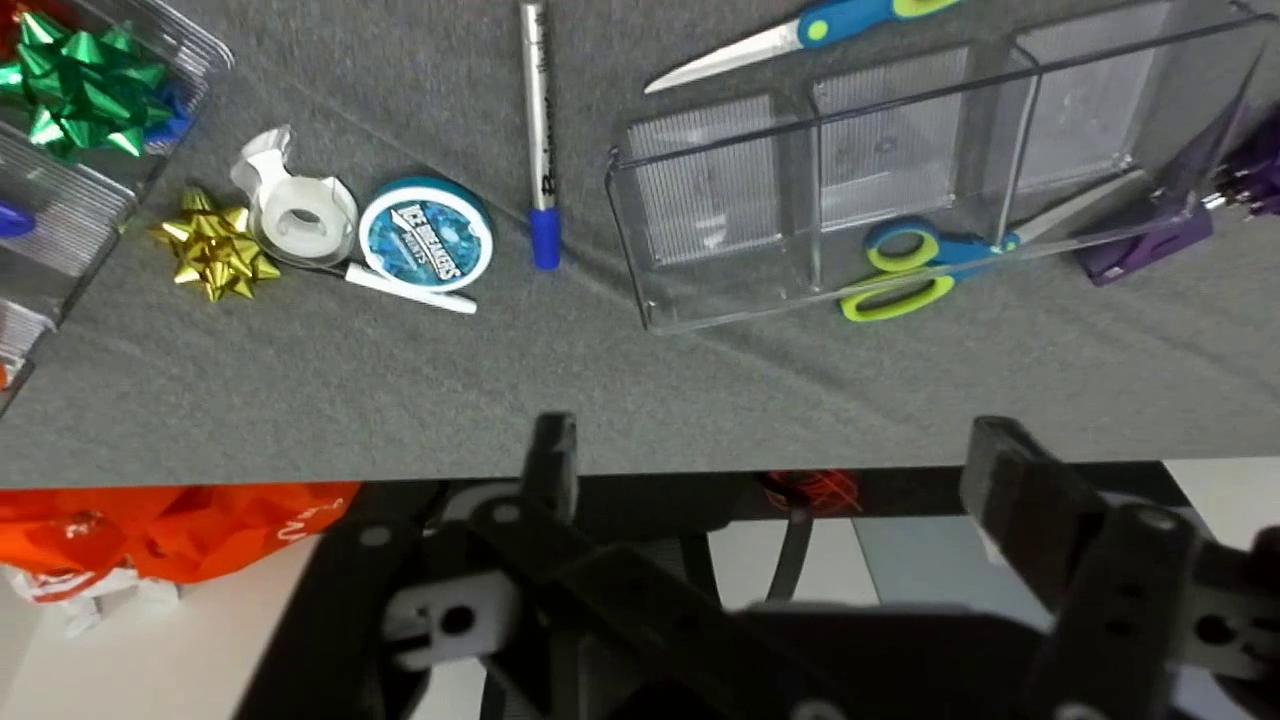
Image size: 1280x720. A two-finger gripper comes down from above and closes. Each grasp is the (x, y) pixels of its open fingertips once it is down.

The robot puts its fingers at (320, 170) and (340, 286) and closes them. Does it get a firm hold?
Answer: Yes

